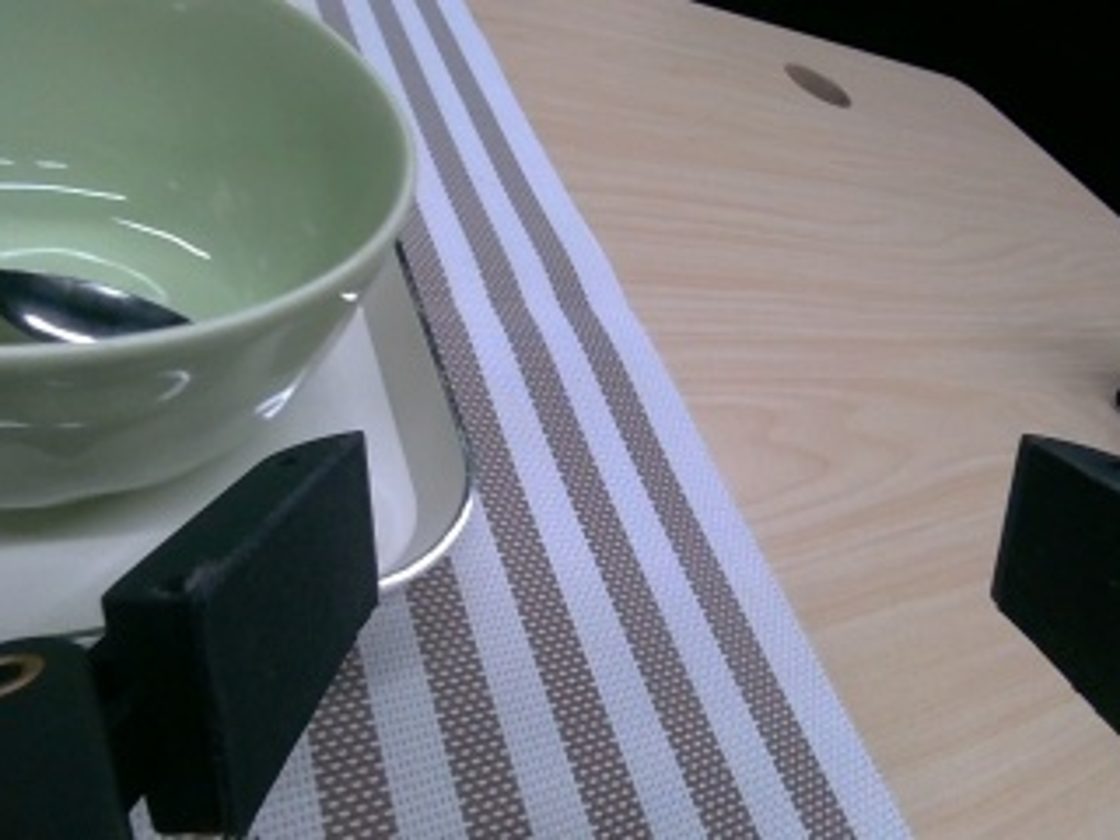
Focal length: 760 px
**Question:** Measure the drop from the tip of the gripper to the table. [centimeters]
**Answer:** 6.7cm

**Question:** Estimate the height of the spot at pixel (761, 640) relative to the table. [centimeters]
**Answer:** 0.0cm

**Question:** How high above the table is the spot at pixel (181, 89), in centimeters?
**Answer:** 4.4cm

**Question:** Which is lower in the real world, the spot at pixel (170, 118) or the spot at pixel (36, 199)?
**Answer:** The spot at pixel (36, 199)

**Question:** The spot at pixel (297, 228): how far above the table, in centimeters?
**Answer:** 3.2cm

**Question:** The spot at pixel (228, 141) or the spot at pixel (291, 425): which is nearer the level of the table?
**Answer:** The spot at pixel (291, 425)

